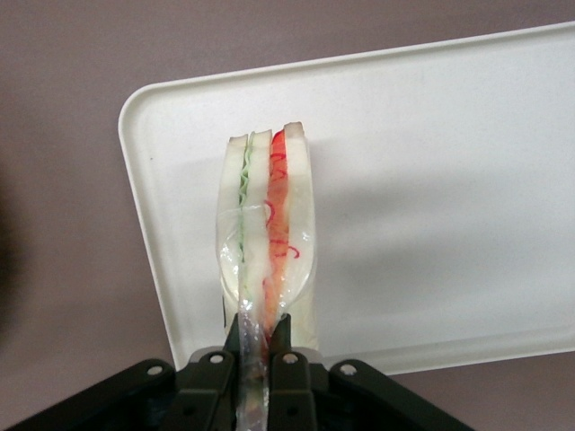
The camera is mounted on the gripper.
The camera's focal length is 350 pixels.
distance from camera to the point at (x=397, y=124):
0.272 meters
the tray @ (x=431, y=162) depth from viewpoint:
0.278 meters
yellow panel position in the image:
No yellow panel in this image
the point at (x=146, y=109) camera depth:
0.267 meters
